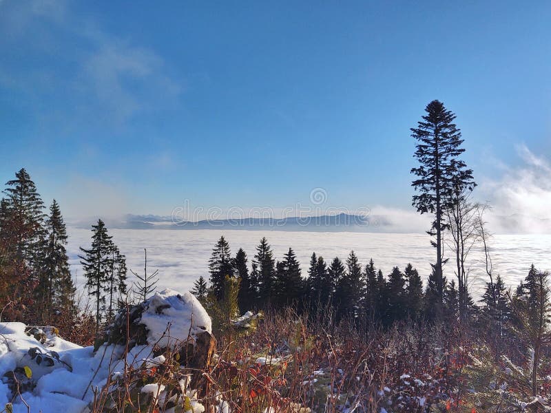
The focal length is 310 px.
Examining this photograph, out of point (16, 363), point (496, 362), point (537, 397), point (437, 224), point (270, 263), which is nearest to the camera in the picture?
point (16, 363)

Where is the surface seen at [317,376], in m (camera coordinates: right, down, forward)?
(0.95, 3.85, 6.96)

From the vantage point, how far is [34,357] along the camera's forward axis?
3232 mm

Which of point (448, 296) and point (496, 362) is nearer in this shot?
point (496, 362)

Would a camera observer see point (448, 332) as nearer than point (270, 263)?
Yes

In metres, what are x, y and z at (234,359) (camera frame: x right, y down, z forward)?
(-0.52, 1.94, 3.89)

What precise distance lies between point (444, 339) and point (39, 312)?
16.2 meters

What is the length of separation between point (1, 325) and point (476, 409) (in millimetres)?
7469

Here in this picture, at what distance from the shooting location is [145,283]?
7.09 m

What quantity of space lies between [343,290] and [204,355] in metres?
34.7

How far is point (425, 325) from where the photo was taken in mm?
25719

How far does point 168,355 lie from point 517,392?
5.93 meters

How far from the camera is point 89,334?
9.35m

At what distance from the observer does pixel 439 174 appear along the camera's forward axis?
18.2m

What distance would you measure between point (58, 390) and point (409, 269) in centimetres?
4101

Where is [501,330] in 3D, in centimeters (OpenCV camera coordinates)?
(1244, 684, 1686)

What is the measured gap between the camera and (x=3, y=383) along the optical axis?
9.29ft

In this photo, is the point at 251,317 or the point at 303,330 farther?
the point at 251,317

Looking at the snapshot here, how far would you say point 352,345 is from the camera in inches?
353

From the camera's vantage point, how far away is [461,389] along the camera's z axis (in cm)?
655

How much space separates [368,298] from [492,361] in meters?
32.7

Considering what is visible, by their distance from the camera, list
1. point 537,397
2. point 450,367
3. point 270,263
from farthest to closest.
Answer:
point 270,263 > point 450,367 > point 537,397

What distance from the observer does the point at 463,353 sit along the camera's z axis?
7527 mm
